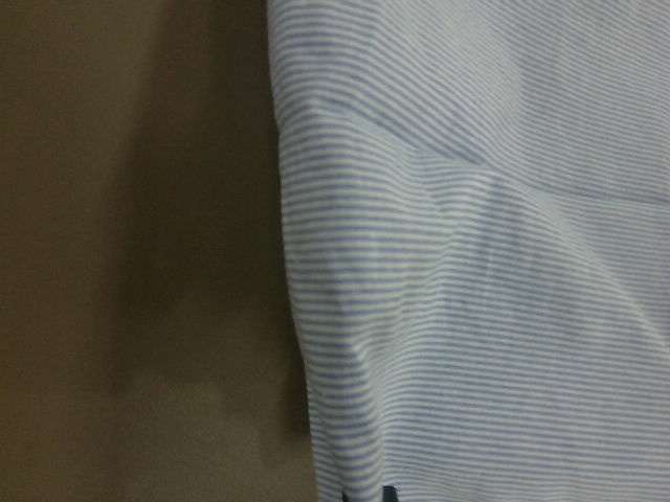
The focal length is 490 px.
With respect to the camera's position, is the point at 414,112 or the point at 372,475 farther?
the point at 414,112

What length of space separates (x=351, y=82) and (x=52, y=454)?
0.153 m

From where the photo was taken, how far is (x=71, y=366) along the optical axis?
0.155 m

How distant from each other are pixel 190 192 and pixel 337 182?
5.6 cm

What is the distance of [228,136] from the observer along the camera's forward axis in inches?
6.69

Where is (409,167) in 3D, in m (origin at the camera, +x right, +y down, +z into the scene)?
(0.026, -0.030, 0.170)

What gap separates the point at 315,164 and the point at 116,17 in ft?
0.255

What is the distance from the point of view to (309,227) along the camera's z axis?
143mm

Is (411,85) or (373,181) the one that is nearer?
(373,181)

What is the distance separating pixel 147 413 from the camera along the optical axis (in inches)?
6.58

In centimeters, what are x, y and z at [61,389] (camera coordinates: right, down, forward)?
(-8.7, 4.3, 15.5)

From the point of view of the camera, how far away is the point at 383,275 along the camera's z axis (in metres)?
0.144

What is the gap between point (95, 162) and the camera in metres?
0.152

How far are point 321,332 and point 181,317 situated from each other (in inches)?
2.23

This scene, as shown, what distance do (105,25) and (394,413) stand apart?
0.518 ft

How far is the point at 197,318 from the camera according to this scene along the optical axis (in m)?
0.171

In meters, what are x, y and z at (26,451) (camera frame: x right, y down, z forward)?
(-0.097, 0.062, 0.152)

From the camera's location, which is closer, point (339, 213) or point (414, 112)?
point (339, 213)

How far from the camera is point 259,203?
0.581 ft

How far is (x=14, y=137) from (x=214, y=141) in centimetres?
5.8

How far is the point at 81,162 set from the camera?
0.492 feet
